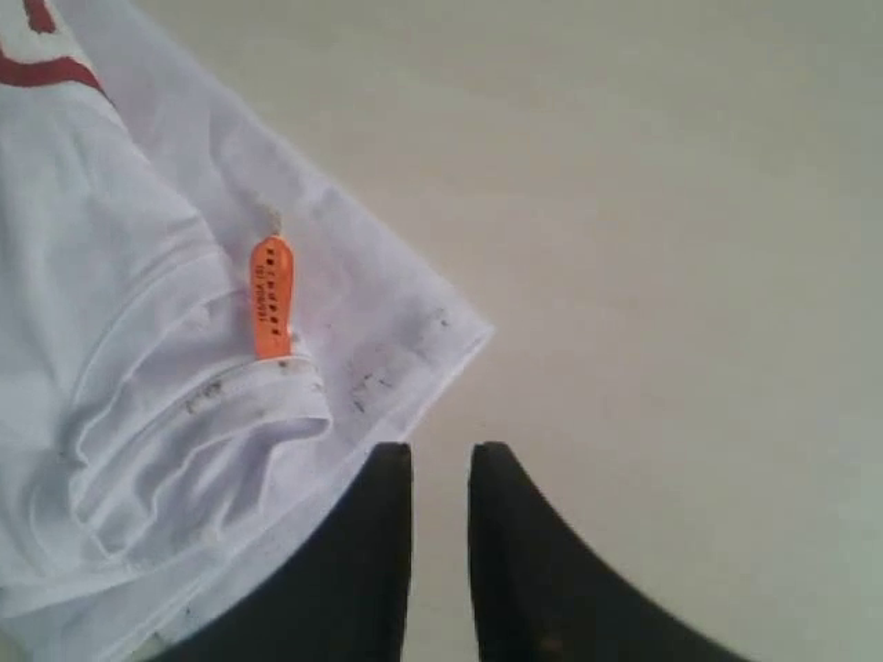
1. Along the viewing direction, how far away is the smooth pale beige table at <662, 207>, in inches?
I'd estimate 11.9in.
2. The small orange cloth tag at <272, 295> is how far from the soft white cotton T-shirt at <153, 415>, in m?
~0.067m
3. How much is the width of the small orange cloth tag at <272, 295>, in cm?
Best guess: 1.7cm.
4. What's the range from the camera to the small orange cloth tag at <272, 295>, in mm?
Depth: 293mm.
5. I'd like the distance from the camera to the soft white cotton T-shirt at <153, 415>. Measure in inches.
About 10.7in from the camera.
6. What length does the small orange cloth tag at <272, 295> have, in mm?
54mm or so.
